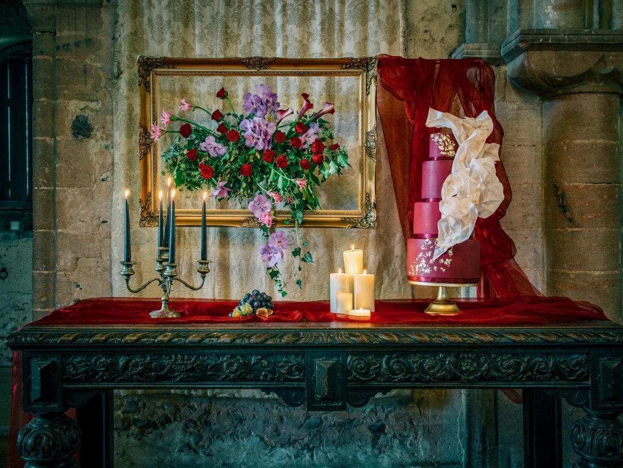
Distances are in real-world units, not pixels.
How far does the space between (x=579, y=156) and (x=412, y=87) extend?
101 centimetres

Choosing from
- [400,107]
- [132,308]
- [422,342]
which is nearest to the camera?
[422,342]

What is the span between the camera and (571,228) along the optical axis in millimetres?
2745

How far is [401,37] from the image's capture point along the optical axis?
296cm

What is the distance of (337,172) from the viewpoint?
2.79m

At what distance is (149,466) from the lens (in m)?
3.06

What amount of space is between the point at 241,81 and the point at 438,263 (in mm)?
1637

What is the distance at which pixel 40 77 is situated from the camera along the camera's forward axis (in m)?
3.09

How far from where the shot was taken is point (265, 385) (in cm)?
189

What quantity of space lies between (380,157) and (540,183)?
97cm

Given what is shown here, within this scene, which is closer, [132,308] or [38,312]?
[132,308]

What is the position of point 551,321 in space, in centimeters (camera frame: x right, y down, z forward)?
(98, 35, 200)

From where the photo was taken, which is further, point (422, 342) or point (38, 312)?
point (38, 312)

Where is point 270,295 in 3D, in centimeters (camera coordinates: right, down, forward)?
(-25, 37, 303)

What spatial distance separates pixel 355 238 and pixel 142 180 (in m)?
1.31

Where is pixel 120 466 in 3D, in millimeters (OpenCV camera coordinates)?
(-1159, 1412, 3066)

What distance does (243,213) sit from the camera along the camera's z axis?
2.96 m

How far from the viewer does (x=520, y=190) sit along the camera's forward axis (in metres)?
2.95

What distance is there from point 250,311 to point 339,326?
48 cm

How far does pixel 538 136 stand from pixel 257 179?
5.56 feet

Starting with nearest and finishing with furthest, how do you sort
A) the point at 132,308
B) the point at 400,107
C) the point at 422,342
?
1. the point at 422,342
2. the point at 132,308
3. the point at 400,107

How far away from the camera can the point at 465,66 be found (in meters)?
2.71

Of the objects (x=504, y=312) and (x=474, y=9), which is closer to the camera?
(x=504, y=312)
